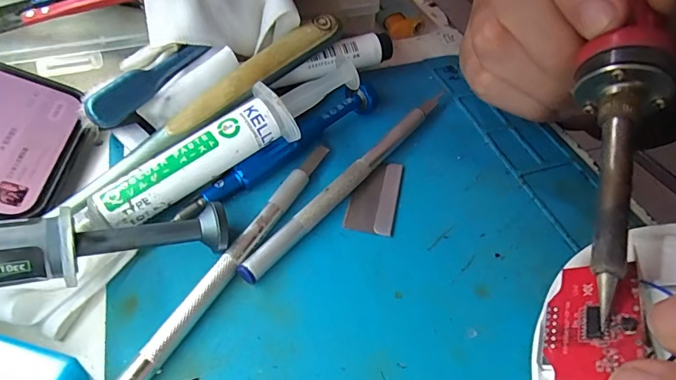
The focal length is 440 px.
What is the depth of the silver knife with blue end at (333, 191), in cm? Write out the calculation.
Edges: (243, 278), (442, 91)
Physical size ~ 11.3 cm
Size in pixels = sqrt((442 - 243)**2 + (278 - 91)**2) = 273 px
Depth = focal length * physical size / size in pixels = 440 * 11.3 / 273 = 18.2 cm
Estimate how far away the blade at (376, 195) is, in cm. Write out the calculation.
Edges: (390, 163), (377, 235)
Physical size ~ 3.0 cm
Size in pixels = sqrt((390 - 377)**2 + (235 - 163)**2) = 73 px
Depth = focal length * physical size / size in pixels = 440 * 3.0 / 73 = 18.1 cm
